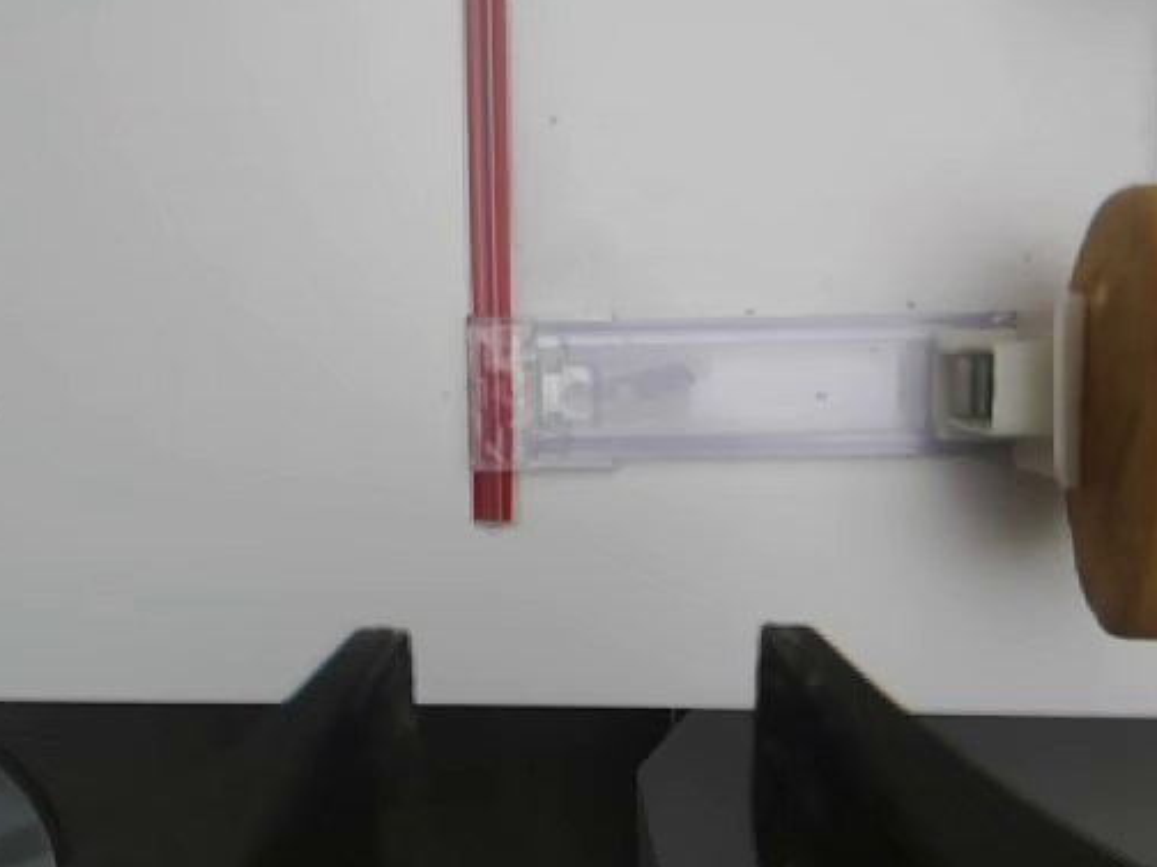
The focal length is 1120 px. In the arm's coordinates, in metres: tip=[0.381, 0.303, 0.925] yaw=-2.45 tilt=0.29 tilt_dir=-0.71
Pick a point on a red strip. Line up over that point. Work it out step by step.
Red strip: at (491, 169)
Where the gripper would land: (608, 504)
Offset right in the image ≈ -0.029 m
Offset up in the image ≈ 0.085 m
Image right, in the arm's axes = (cos(yaw), sin(yaw)) = (cos(-2.45), sin(-2.45)) = (-0.770, -0.638)
Image up, in the arm's axes = (-sin(yaw), cos(yaw)) = (0.638, -0.770)
Move = offset right × image right + offset up × image up = -0.029 × (-0.770, -0.638) + 0.085 × (0.638, -0.770) = (0.077, -0.047) m
New position = tip + move = (0.381, 0.303) + (0.077, -0.047) = (0.458, 0.256) m
Length of the move = √(0.077² + (-0.047)²) = 0.090 m
Lined up to begin with (within 0.02 m)? 0.090 ≥ 0.02, so no
